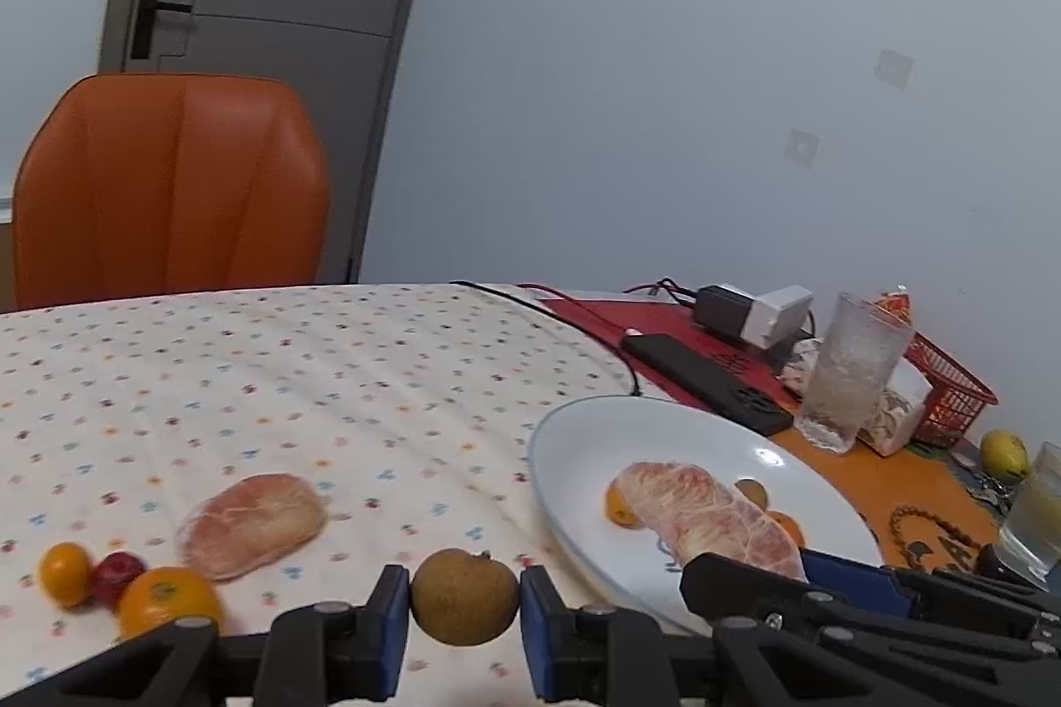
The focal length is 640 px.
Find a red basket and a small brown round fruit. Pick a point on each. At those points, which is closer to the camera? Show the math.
Red basket: at (957, 397), depth ≈ 53.4 cm
Small brown round fruit: at (464, 598), depth ≈ 14.1 cm
Comparison: 14.1 < 53.4
Closer: small brown round fruit
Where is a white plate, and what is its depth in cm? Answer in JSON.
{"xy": [583, 443], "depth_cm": 34.5}
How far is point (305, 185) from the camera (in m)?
0.837
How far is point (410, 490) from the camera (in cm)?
31.6
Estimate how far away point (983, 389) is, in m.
0.559
